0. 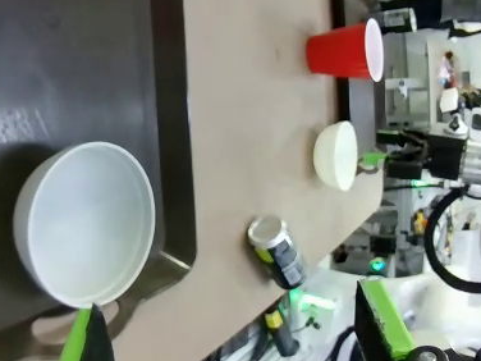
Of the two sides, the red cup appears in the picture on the right.
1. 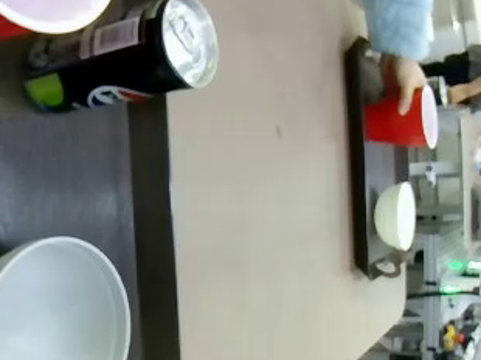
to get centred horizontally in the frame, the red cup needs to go left.
